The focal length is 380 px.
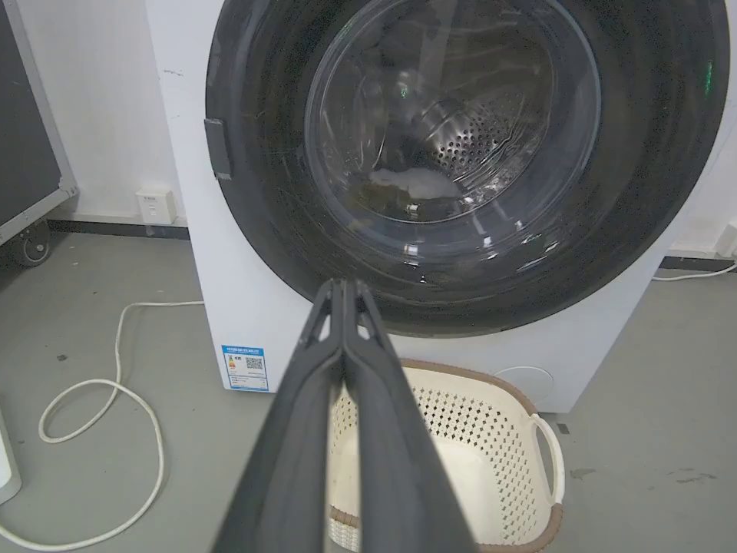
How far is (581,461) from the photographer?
0.636 meters

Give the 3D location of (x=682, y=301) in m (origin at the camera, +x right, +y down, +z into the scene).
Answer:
(0.828, 0.066, 1.007)

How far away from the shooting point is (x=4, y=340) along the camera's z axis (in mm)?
754

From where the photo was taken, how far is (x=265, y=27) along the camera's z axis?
328 mm

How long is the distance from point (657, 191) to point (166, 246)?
113.9cm

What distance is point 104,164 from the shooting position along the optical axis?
3.258 ft

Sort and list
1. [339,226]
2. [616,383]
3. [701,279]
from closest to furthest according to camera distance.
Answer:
[339,226] < [616,383] < [701,279]

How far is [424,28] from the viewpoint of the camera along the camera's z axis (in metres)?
0.367

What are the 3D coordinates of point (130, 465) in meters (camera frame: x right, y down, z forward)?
(-0.375, 0.298, 0.569)

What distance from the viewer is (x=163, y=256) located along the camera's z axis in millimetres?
1044

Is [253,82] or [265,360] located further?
[265,360]

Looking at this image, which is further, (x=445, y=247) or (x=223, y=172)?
(x=445, y=247)

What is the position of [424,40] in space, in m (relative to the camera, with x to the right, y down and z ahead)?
(0.057, -0.241, 0.377)

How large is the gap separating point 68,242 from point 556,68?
1315 mm

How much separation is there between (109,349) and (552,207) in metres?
0.850

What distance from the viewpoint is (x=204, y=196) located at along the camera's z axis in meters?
0.441

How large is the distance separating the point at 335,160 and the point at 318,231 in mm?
88

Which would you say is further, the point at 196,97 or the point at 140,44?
the point at 140,44

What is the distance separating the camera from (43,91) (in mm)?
867

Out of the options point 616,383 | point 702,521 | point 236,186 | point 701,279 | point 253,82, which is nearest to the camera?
point 253,82

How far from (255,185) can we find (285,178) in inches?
1.33

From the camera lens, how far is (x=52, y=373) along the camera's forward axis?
69.5cm

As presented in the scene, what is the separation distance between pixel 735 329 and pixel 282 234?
112.7 centimetres
